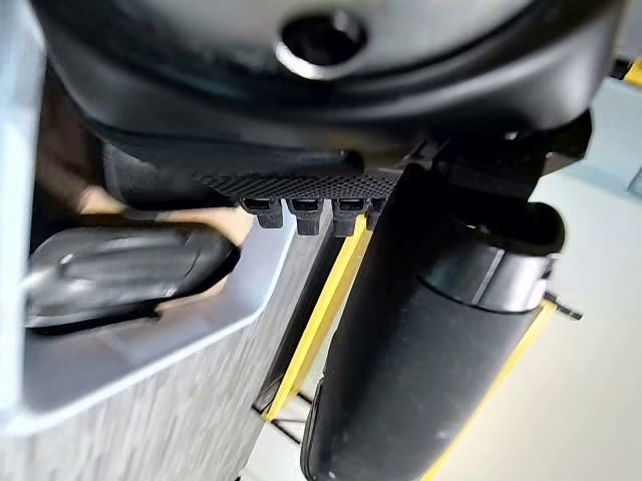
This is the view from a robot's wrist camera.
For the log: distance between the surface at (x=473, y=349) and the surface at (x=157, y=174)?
0.353 metres.
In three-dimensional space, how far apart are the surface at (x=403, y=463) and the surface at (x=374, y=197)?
0.084 metres.
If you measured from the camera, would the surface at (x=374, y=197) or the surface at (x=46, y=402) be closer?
The surface at (x=374, y=197).
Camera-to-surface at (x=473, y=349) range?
0.061 metres.
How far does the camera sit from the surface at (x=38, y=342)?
0.331 metres.
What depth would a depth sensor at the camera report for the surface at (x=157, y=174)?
0.320 metres.
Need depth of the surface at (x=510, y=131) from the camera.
0.052 metres.
